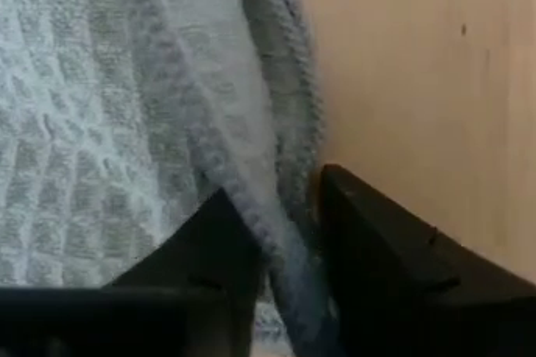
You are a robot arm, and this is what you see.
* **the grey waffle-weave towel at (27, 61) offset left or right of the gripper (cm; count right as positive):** -6.1
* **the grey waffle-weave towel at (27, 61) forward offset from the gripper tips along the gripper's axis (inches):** 0.8
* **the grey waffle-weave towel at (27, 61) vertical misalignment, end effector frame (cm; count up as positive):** 2.5
